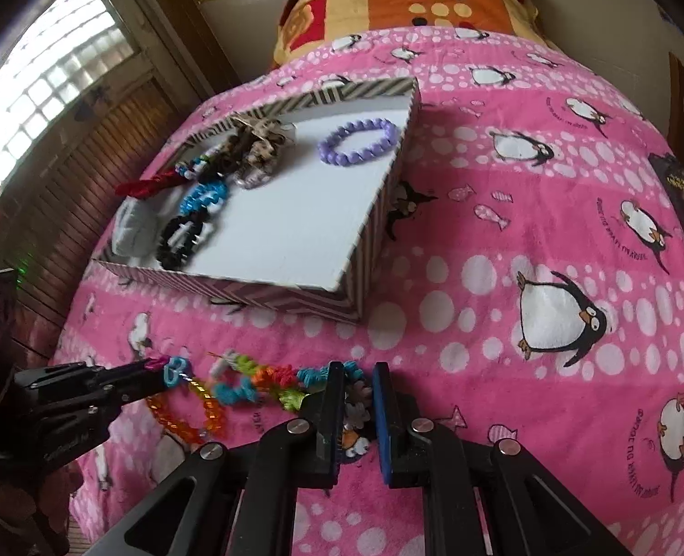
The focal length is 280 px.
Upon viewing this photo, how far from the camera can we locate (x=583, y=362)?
0.091 meters

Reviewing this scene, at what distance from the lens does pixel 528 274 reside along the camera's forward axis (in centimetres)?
12.4

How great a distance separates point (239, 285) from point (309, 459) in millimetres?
91

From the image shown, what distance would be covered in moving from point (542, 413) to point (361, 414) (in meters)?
0.082

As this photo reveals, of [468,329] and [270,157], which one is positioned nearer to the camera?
[468,329]

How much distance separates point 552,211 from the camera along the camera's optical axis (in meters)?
0.138

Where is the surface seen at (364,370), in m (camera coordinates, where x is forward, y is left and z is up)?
(0.127, -0.010, -0.043)

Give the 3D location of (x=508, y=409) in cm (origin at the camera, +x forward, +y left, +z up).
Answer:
(9.5, -7.1, -5.5)

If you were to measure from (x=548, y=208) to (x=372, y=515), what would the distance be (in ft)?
0.639

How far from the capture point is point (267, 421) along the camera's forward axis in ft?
0.415

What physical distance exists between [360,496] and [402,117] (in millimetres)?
284

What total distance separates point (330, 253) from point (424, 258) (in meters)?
0.056

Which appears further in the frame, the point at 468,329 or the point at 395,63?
the point at 395,63

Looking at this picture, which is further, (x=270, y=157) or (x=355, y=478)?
(x=270, y=157)

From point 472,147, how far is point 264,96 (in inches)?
13.88

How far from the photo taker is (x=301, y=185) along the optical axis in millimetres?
216

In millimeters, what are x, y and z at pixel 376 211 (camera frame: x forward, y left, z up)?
(131, -16, 32)

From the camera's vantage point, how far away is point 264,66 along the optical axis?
0.664 meters

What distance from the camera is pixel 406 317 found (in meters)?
0.134

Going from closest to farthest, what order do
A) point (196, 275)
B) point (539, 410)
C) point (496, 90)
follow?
point (539, 410) → point (196, 275) → point (496, 90)

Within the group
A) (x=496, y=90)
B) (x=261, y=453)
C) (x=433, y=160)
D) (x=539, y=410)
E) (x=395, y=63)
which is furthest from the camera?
(x=395, y=63)

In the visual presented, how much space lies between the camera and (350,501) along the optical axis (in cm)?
9.4

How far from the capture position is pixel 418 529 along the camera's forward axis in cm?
7.9
